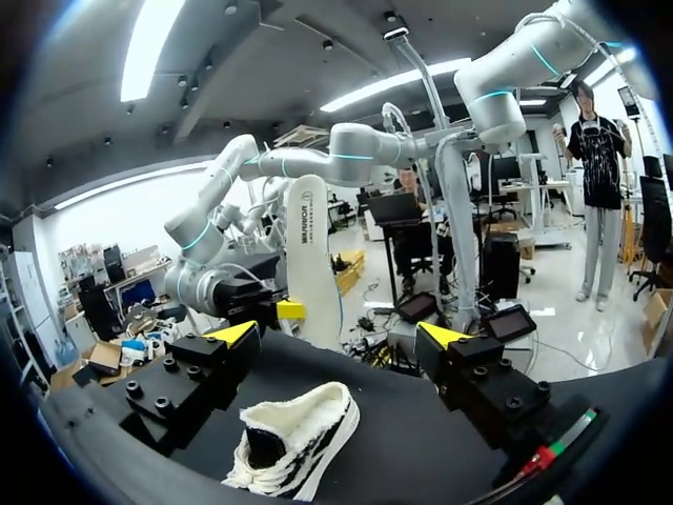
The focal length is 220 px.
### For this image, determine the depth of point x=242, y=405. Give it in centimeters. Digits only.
29.3

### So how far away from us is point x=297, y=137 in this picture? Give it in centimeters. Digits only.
473.5

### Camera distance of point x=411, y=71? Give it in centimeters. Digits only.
222.9

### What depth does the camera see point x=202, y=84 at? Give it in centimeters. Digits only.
199.9

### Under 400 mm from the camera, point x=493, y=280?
No

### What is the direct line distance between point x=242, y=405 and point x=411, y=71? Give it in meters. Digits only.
3.528

